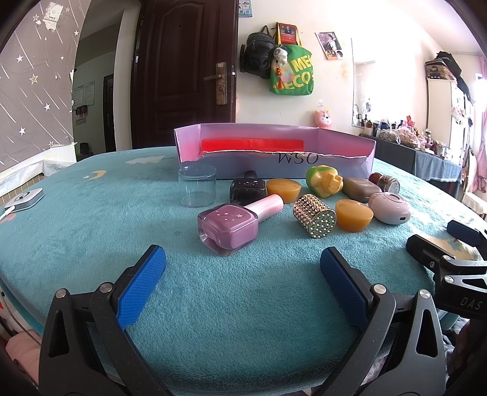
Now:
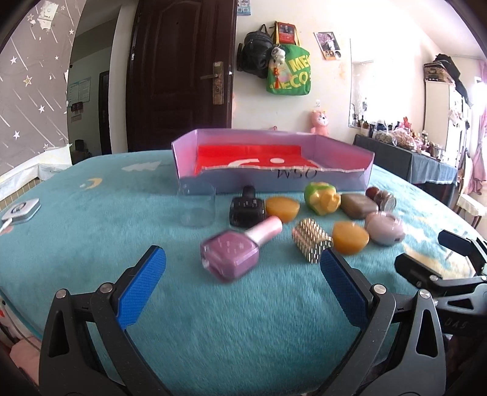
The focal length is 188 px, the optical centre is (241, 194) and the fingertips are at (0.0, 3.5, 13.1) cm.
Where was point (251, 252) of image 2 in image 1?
[250, 221]
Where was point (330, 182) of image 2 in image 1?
[332, 166]
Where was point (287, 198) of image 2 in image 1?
[288, 180]
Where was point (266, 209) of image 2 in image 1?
[267, 189]
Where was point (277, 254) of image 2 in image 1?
[278, 229]
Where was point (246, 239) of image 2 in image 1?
[245, 210]
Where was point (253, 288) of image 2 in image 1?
[251, 259]
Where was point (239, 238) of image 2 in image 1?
[238, 209]
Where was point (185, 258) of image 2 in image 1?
[183, 233]
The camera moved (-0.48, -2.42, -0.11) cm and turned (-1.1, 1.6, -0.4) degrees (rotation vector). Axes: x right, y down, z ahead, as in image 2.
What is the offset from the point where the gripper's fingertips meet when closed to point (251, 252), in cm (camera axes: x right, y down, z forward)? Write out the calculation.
Same point in image 1: (250, 221)
Lens distortion: small
Corrected for the turn = (250, 221) rotated by (1.1, -1.6, 0.4) degrees = (245, 217)
Shift in y = 217 - 252 = -35 px
Pixels from centre = 217 - 194 = 23 px
Depth = (focal length * move down - pixels from centre * move ahead) / shift = (188 * (-2.42) - 23 * (-0.11)) / (-35) = (-454.96 - (-2.53)) / (-35) = -452.43 / (-35) = 12.9 cm
Right of the camera: about 0.7 cm
Down from the camera: about 4.2 cm
Offset = (right, down, depth) - fingertips = (0.7, 4.2, 12.9) - (0.0, 3.5, 13.1) = (0.7, 0.7, -0.2) cm
Between the fingers? yes
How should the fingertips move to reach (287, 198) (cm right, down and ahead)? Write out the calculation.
Same point in image 1: (288, 180)
Lens distortion: small
Corrected for the turn = (288, 180) rotated by (1.1, -1.6, 0.4) degrees = (283, 177)
Shift in y = 177 - 198 = -21 px
Pixels from centre = 177 - 194 = -17 px
Depth = (focal length * move down - pixels from centre * move ahead) / shift = (188 * (-2.42) - (-17) * (-0.11)) / (-21) = (-454.96 - 1.87) / (-21) = -456.83 / (-21) = 21.8 cm
Right of the camera = (x - centre x) * depth / focal length = (287 - 241) * 21.8 / 188 = 5.3 cm
Down from the camera = (y - centre y) * depth / focal length = (198 - 194) * 21.8 / 188 = 0.5 cm
Offset = (right, down, depth) - fingertips = (5.3, 0.5, 21.8) - (0.0, 3.5, 13.1) = (5.3, -3.0, 8.7) cm
Between the fingers? no
